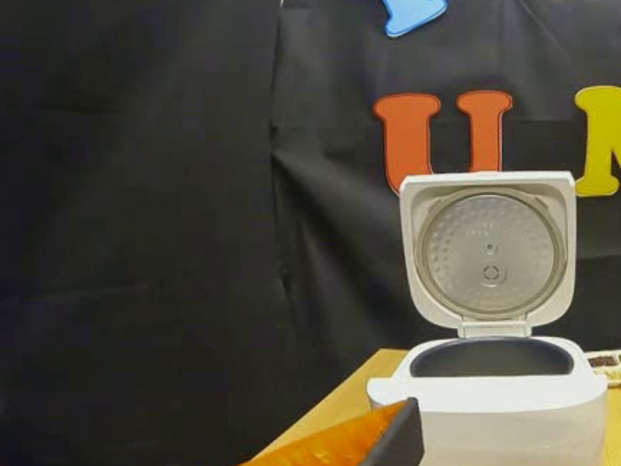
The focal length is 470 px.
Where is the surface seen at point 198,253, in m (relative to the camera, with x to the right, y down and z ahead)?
(-0.247, 0.049, 0.967)

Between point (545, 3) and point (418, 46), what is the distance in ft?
1.067

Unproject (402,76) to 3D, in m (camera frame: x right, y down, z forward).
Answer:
(0.191, -0.409, 1.000)

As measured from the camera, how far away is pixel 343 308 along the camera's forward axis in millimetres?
1091

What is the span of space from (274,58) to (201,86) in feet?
0.860

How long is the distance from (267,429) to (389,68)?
101.0cm

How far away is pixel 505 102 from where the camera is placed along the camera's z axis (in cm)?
89.7

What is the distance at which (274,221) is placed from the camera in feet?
3.705

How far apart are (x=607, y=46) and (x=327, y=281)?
35.46 inches

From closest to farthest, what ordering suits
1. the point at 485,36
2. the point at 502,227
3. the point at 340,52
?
the point at 502,227, the point at 485,36, the point at 340,52

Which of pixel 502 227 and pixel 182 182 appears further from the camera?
pixel 182 182

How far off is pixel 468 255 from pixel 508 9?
0.732 m

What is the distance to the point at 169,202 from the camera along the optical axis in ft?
3.005

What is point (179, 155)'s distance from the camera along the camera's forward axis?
0.928 m

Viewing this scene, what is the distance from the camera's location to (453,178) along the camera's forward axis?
21.28 inches

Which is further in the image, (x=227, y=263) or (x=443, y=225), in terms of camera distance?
(x=227, y=263)

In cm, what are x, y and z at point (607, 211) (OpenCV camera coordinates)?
(62.9, -5.0, 82.7)

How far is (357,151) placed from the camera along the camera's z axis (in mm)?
1053

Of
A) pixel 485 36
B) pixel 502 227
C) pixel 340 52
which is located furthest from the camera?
pixel 340 52

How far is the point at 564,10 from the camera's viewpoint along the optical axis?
0.814 meters

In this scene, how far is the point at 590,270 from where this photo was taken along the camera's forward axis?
85.5 centimetres

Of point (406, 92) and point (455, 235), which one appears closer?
point (455, 235)

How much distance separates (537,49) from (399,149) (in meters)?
0.409
